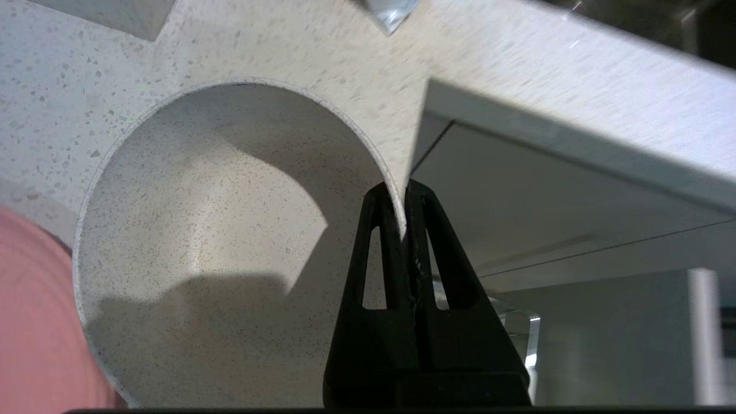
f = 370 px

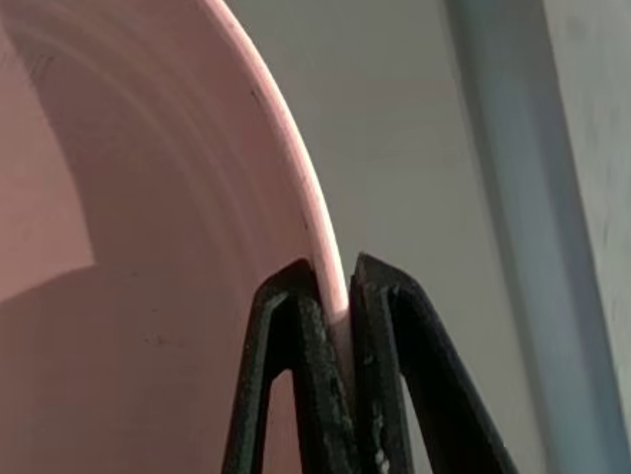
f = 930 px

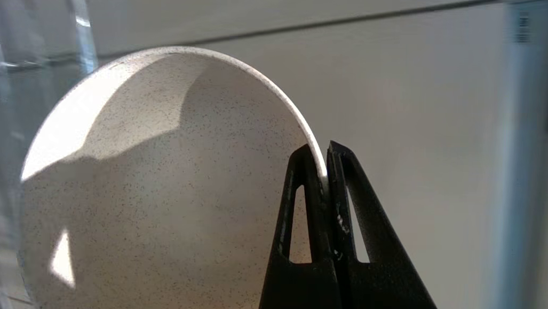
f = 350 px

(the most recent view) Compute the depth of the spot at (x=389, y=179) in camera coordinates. 0.210 m
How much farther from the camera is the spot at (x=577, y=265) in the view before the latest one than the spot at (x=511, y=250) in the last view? 0.120 m
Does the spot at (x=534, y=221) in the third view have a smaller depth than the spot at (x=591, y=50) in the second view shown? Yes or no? yes
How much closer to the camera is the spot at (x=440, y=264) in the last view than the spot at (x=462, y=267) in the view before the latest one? 0.118 m
